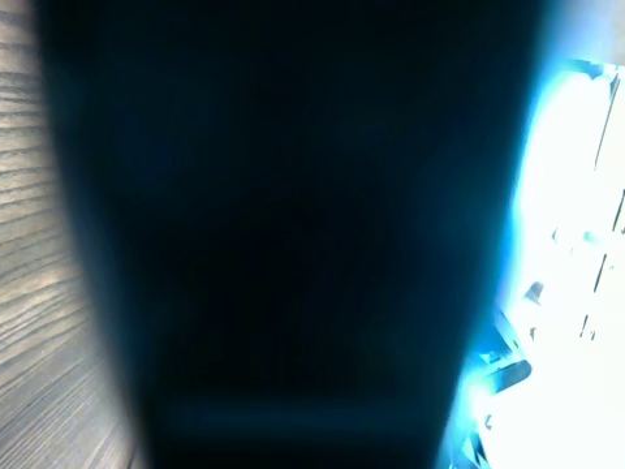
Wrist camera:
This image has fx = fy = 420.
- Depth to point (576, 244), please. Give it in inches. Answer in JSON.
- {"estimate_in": 39.1}
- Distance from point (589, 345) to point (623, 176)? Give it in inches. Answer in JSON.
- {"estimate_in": 15.8}
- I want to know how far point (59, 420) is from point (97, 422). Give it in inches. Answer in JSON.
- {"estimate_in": 2.5}
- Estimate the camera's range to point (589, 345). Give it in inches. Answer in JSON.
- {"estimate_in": 40.7}
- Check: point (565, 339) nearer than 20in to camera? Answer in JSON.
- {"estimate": false}
